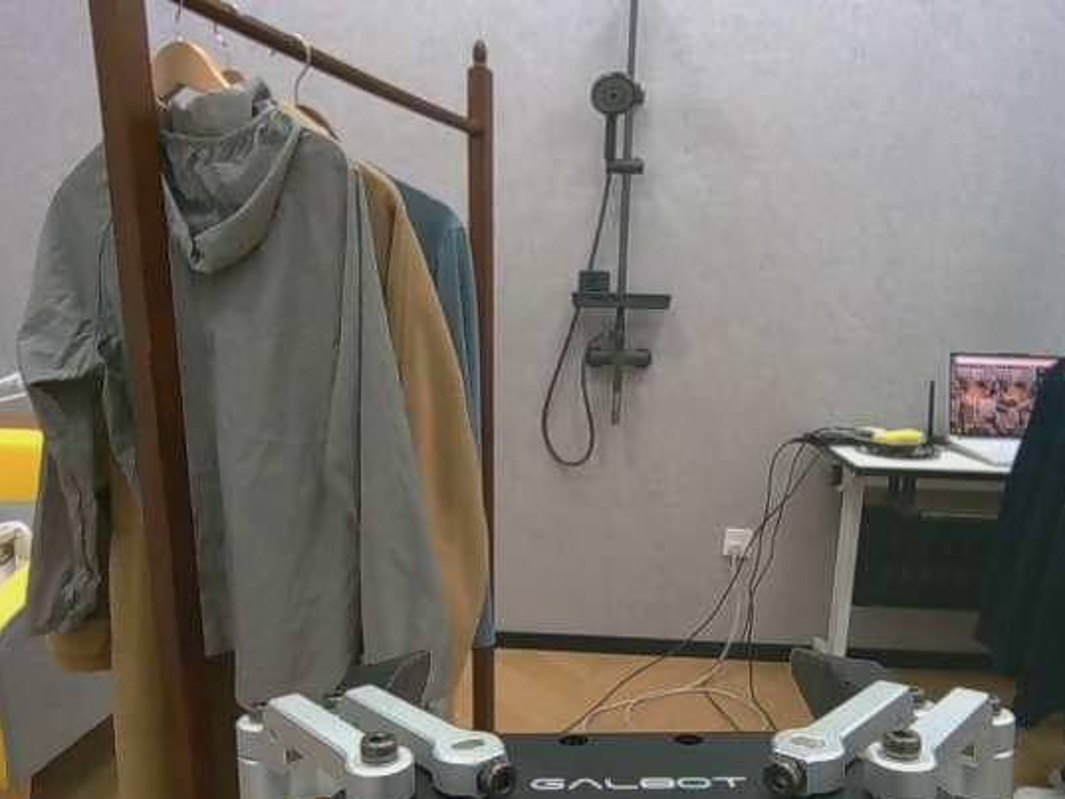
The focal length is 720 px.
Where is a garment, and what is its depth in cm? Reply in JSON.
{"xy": [447, 456], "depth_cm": 69.7}
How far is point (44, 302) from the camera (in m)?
0.70
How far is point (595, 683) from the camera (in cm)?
201.5
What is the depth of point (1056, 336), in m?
1.87
